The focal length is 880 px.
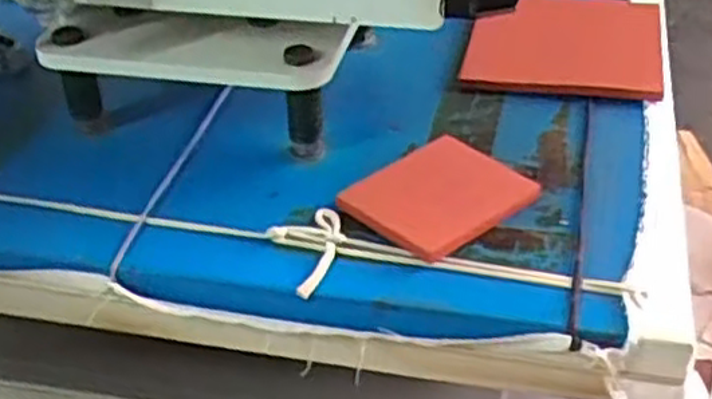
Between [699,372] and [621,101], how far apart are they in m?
1.199

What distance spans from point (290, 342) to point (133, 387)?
0.525ft

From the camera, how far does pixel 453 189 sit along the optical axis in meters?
0.509

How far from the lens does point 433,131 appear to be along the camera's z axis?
0.575 meters

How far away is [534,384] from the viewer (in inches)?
17.96

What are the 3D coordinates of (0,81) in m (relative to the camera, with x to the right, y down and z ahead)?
(-0.261, -0.087, 0.650)

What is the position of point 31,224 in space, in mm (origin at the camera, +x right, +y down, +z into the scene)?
(-188, 14, 513)

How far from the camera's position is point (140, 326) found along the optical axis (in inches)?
19.82

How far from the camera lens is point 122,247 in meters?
0.493

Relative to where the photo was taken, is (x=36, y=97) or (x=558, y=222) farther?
(x=36, y=97)

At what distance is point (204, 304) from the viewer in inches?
18.74

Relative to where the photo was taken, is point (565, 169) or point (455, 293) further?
point (565, 169)

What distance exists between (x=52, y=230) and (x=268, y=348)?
0.143 m

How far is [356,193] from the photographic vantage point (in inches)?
19.88

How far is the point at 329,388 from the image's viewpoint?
550mm

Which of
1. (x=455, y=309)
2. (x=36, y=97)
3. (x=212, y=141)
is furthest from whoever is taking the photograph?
(x=36, y=97)

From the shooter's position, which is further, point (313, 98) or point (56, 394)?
point (56, 394)

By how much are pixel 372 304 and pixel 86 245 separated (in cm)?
16.7

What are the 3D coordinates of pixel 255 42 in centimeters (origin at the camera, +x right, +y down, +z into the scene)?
(-6.0, -9.5, 53.0)

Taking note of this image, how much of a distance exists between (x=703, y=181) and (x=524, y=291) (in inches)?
67.75

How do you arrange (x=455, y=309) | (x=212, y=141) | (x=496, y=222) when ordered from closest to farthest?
(x=455, y=309) < (x=496, y=222) < (x=212, y=141)

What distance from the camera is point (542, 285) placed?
455 millimetres
